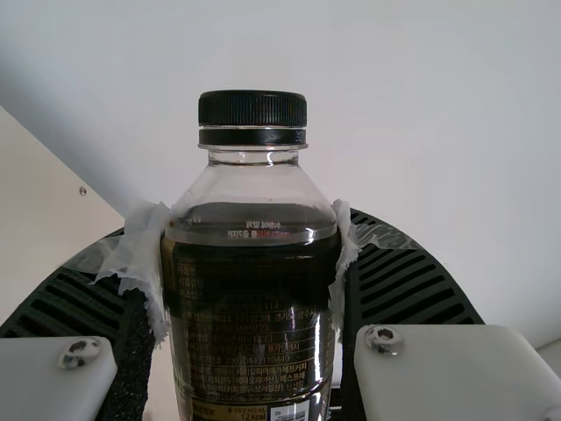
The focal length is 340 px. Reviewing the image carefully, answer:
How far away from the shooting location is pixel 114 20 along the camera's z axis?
1.356 feet

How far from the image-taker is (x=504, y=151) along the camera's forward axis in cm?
63.7

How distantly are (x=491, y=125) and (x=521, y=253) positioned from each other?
1.965 ft

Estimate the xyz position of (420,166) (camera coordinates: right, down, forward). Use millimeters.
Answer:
(265, -74, 648)

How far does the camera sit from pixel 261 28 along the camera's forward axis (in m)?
0.432

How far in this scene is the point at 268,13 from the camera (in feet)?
1.371

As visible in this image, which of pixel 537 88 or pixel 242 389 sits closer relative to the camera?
pixel 242 389

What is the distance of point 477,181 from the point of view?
0.695 metres

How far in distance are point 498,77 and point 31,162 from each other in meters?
0.702

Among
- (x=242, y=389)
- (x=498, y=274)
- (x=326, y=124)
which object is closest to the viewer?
(x=242, y=389)

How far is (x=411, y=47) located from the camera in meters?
0.467

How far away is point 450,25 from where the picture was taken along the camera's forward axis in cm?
44.9

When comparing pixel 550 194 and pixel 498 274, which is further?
pixel 498 274

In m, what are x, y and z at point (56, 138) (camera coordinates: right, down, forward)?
(-0.364, -0.108, 0.550)

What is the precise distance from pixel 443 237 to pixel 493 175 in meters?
0.242

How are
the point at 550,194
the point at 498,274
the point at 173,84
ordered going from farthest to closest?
1. the point at 498,274
2. the point at 550,194
3. the point at 173,84

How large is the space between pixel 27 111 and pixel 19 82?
51 millimetres

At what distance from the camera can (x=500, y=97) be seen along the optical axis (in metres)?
0.550

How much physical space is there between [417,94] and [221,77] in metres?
0.300

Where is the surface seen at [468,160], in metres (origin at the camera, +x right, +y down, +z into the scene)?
(0.359, -0.084, 0.649)

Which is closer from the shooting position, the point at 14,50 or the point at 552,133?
the point at 14,50

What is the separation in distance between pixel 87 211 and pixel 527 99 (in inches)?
29.80

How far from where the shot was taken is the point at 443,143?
1.995 ft
